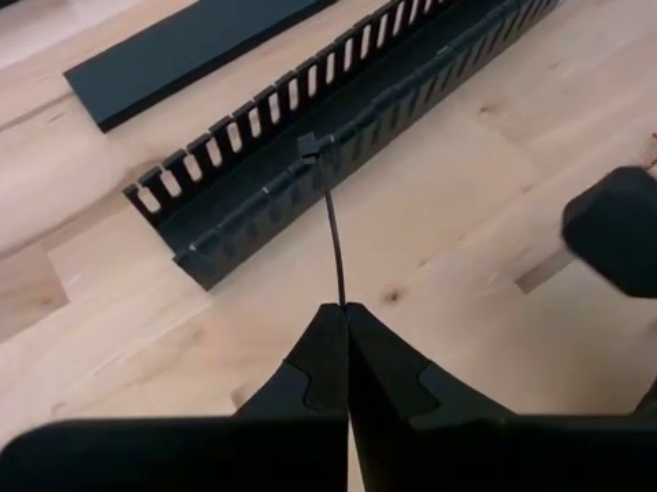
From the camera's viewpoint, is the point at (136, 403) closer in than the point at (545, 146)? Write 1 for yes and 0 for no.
1
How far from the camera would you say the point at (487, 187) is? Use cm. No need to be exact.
26 cm.
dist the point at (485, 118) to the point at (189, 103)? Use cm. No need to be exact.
18 cm.
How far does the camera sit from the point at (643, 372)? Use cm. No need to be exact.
22 cm.
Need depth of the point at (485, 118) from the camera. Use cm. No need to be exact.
28 cm.
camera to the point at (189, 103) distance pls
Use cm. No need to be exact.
27 cm.
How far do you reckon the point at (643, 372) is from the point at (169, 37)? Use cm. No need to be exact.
34 cm.
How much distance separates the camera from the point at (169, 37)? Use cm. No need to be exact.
29 cm.
